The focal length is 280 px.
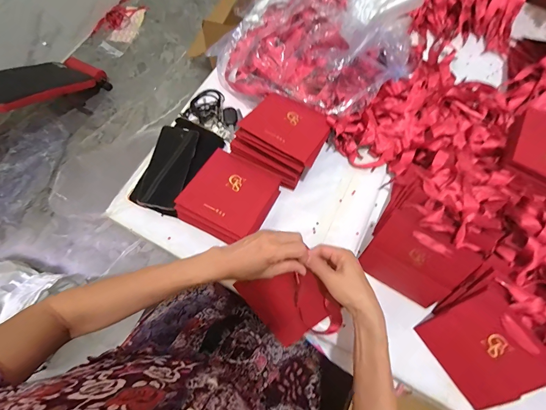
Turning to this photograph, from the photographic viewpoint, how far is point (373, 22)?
0.554 metres

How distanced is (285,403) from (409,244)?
320 millimetres

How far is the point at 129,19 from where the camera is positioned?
5.537 feet

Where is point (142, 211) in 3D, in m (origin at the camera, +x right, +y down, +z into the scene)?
(-0.251, 0.012, 0.554)

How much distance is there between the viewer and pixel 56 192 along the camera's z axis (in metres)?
0.634

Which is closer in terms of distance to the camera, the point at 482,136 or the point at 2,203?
the point at 482,136

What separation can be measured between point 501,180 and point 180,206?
552mm

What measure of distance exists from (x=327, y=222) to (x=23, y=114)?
173.1cm

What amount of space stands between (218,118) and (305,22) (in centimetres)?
25.7

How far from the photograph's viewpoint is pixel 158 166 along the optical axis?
1.836ft

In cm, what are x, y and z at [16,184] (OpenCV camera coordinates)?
(-128.2, -10.5, 144.8)

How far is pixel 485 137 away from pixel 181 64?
5.347ft

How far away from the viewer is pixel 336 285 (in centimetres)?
39.8

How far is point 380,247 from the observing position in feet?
1.550

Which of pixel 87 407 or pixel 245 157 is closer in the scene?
pixel 87 407

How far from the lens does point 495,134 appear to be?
1.789 feet

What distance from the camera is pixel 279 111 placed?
1.769 feet

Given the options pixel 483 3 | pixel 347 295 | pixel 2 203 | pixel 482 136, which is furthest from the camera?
pixel 2 203

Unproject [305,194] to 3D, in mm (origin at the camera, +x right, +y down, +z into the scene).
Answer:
(66, -23, 565)

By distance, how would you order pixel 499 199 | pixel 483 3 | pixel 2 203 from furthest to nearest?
pixel 2 203, pixel 483 3, pixel 499 199

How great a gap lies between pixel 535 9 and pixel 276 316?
3.266ft

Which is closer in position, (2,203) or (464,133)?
(464,133)

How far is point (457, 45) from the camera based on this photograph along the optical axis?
2.211ft
